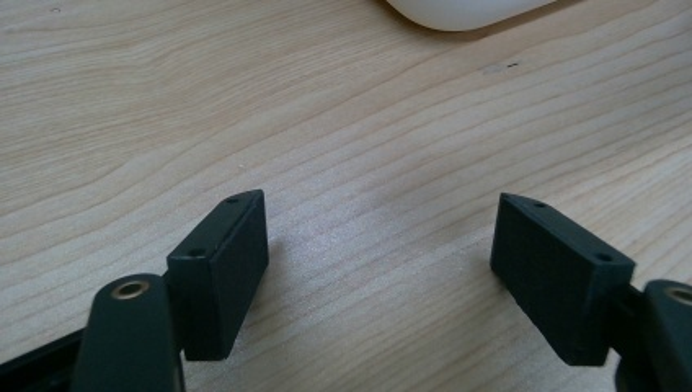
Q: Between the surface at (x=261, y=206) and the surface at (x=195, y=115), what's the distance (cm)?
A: Approximately 6.6 cm.
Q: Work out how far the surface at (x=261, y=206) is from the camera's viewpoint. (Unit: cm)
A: Its depth is about 8.9 cm.
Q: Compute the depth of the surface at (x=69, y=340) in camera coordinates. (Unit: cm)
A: The camera is 6.0 cm from the surface at (x=69, y=340).
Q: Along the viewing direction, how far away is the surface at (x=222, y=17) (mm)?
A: Depth: 161 mm.
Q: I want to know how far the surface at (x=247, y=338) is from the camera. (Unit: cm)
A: I'd estimate 9.6 cm.
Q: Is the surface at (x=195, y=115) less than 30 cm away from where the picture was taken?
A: yes
